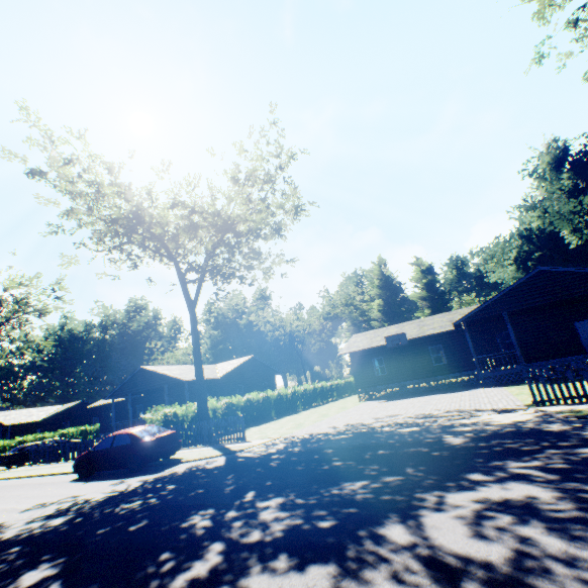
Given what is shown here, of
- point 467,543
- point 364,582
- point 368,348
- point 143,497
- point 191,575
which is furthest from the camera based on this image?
point 368,348

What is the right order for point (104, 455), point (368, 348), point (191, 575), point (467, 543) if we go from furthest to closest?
point (368, 348) > point (104, 455) > point (191, 575) > point (467, 543)

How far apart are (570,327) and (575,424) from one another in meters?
20.3

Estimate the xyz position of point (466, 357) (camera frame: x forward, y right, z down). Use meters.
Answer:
(26.08, 13.91, 5.17)

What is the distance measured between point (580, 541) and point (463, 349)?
83.5 ft

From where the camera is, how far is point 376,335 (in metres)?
31.9

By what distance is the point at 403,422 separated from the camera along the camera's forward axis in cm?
1301

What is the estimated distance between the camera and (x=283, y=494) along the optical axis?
6581mm

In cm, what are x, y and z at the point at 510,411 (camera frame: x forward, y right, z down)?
(1123, 756, 414)

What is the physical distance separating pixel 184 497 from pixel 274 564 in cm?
470

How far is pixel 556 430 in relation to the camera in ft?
25.0

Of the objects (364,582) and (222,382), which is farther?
(222,382)

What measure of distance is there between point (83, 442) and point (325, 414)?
16.4 m

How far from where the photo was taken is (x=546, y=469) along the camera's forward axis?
17.7 ft

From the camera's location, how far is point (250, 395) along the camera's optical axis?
1047 inches

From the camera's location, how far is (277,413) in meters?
30.1

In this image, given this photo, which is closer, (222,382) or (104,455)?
(104,455)

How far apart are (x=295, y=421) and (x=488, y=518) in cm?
1852

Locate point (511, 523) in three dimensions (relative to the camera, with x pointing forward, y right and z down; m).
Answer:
(3.89, 2.65, 2.80)

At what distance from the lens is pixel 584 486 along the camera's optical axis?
4524 mm

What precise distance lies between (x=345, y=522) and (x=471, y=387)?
22532mm

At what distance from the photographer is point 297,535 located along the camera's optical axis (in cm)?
459

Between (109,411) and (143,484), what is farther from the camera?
(109,411)
